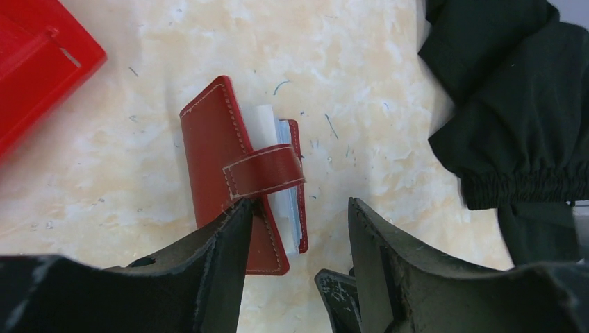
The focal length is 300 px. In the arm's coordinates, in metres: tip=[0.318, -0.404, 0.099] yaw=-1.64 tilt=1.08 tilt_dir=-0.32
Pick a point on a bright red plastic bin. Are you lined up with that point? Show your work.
Bright red plastic bin: at (52, 55)
Going straight down, the gripper lands at: (252, 207)
Gap right in the picture ≈ -0.116 m
Gap up in the picture ≈ 0.072 m
Picture right, in the arm's axes = (cos(yaw), sin(yaw)) = (cos(-1.64), sin(-1.64)) = (-0.069, -0.998)
Picture up, in the arm's axes = (-sin(yaw), cos(yaw)) = (0.998, -0.069)
Move = gap right × picture right + gap up × picture up = -0.116 × (-0.069, -0.998) + 0.072 × (0.998, -0.069) = (0.080, 0.111) m
Goal = tip + move = (0.318, -0.404) + (0.080, 0.111) = (0.398, -0.293) m
Distance to move = √(0.080² + 0.111²) = 0.137 m
Lined up (within 0.02 m)? 0.137 ≥ 0.02, so no
